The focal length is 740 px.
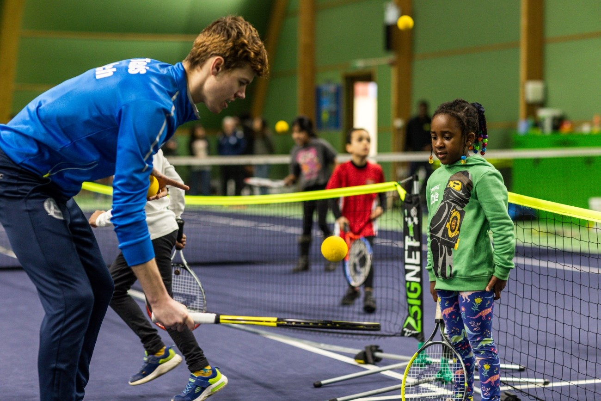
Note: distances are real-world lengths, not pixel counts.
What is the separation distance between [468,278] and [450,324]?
32 centimetres

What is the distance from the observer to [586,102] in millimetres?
13617

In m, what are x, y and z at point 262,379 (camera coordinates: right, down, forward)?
(-0.24, 1.11, 4.62)

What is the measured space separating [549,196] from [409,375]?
10.0 m

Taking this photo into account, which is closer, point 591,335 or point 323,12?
point 591,335

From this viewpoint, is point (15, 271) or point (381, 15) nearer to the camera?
point (15, 271)

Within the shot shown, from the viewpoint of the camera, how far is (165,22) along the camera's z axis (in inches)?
836

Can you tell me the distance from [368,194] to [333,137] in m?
13.1

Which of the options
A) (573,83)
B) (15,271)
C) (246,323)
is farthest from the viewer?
(573,83)

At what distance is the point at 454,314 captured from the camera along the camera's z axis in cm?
372

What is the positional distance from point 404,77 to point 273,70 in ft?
18.5

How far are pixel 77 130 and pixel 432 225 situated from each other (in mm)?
1864

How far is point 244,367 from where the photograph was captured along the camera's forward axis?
491 cm

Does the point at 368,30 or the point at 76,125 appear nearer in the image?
the point at 76,125

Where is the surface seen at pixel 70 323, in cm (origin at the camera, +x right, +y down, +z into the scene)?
(-85, 45, 275)

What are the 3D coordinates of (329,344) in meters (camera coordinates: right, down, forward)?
(0.22, 1.08, 5.57)

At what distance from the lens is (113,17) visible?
2078 cm

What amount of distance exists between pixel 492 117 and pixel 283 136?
24.4ft

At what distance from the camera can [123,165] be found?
8.03ft

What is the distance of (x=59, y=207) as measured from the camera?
9.43 ft

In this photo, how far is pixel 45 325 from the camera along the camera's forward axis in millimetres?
2750

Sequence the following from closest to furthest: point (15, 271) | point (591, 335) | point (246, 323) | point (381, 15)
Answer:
point (246, 323) → point (591, 335) → point (15, 271) → point (381, 15)

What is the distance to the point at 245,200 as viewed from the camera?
20.9ft
